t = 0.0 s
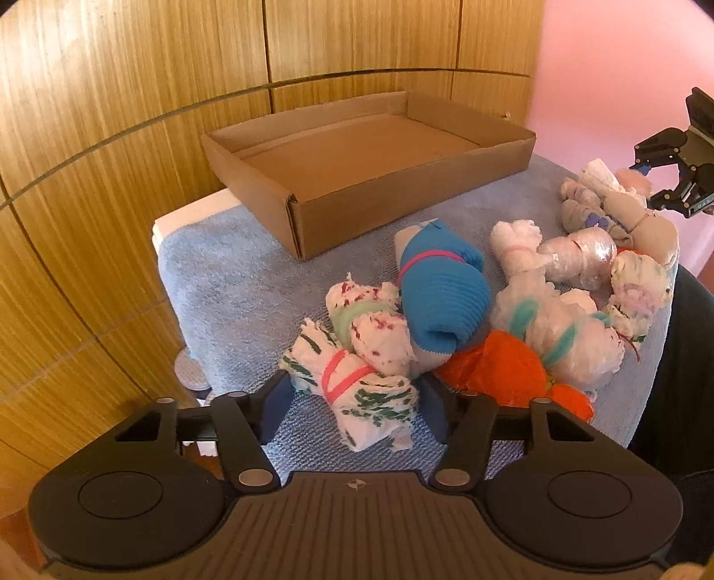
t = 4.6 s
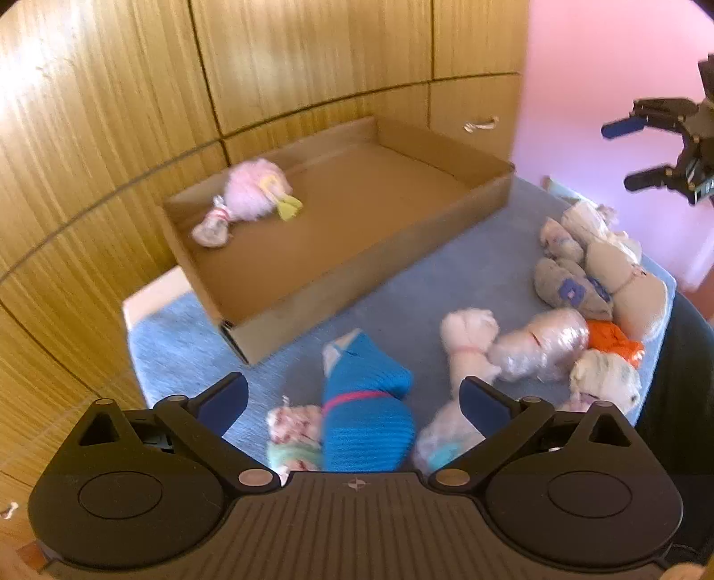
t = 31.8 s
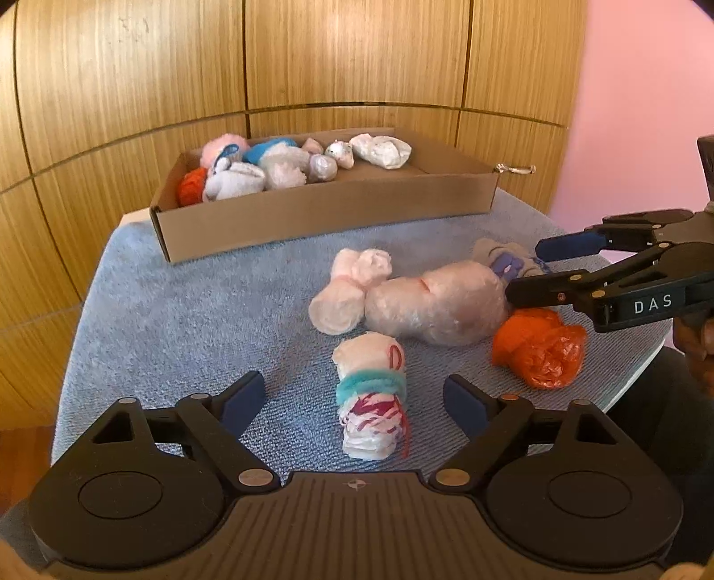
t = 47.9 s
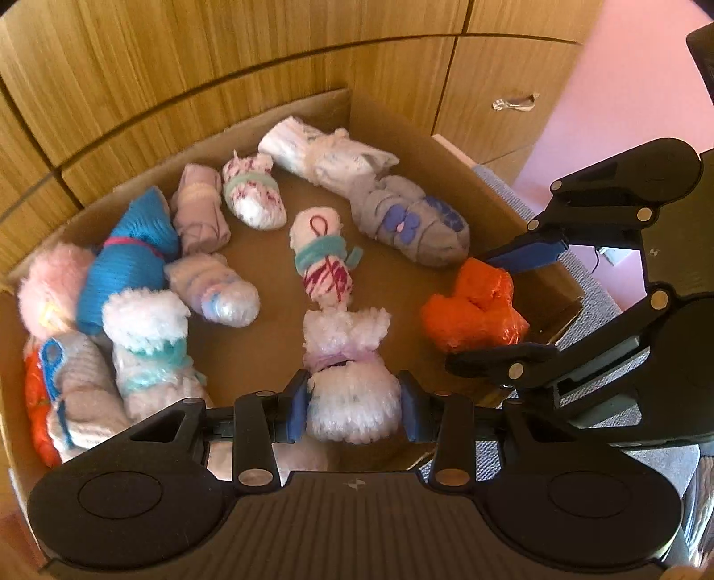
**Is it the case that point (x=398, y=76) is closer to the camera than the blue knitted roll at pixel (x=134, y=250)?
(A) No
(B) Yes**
A

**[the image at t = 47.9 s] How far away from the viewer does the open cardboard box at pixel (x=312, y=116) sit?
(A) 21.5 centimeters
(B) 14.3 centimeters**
A

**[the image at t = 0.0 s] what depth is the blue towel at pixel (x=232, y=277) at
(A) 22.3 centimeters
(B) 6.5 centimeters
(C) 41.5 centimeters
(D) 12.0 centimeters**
A

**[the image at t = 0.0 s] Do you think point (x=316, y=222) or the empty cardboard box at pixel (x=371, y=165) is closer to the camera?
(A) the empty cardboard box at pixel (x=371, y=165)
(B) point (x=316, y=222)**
B

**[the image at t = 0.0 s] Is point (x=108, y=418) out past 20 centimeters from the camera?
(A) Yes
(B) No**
A

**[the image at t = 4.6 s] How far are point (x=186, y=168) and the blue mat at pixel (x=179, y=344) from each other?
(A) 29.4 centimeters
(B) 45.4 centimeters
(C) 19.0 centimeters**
C

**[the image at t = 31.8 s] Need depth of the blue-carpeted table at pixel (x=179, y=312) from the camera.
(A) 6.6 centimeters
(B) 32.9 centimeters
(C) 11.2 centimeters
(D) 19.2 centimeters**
D

